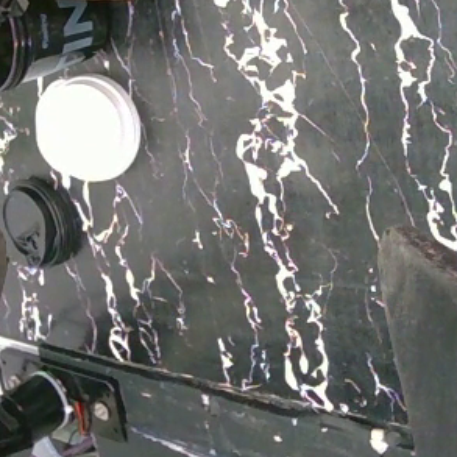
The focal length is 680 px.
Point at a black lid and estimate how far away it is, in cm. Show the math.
Pixel: (39, 216)
Opposite edges: (40, 180), (40, 265)
Apparent span = 265 - 180 = 85 px
Real span: about 8.3 cm
Distance from the camera = focal length * real span / apparent span = 680 * 8.3 / 85 = 66.4 cm
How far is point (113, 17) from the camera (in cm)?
54.6
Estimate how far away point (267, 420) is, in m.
0.56
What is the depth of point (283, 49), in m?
0.46
